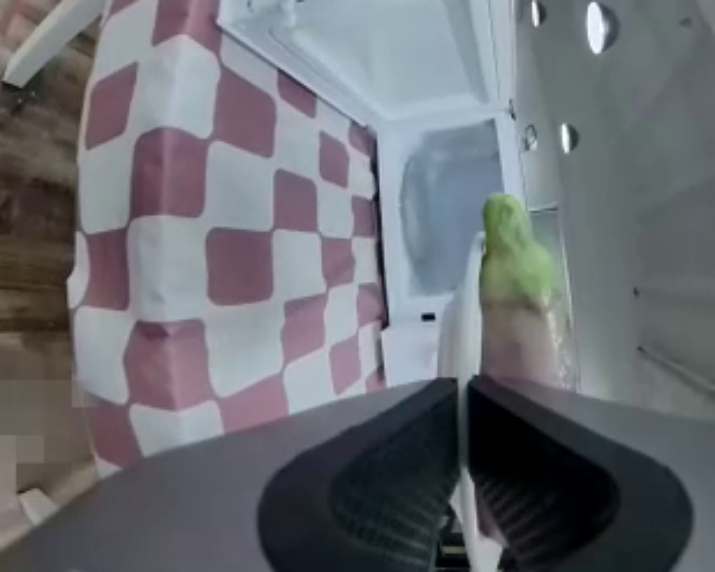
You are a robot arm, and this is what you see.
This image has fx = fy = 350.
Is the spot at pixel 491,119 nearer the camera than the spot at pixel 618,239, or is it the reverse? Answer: the spot at pixel 491,119
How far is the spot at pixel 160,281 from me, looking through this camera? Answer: about 0.238 m
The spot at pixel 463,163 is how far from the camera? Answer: about 0.532 m
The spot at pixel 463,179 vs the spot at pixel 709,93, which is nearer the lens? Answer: the spot at pixel 463,179
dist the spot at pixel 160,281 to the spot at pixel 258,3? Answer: about 0.222 m
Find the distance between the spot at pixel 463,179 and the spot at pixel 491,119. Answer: about 0.111 m
